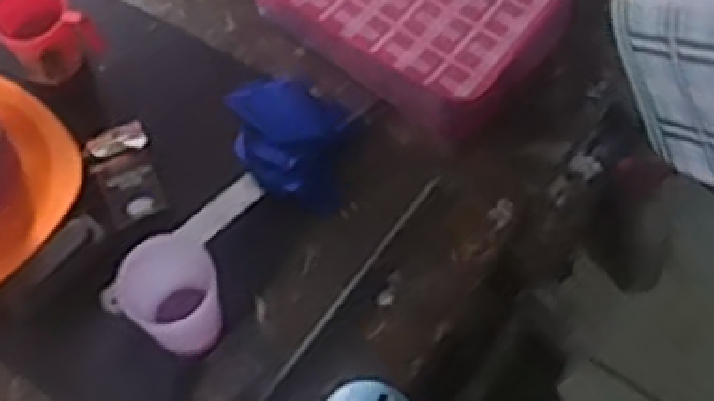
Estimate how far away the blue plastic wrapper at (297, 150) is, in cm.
103.9
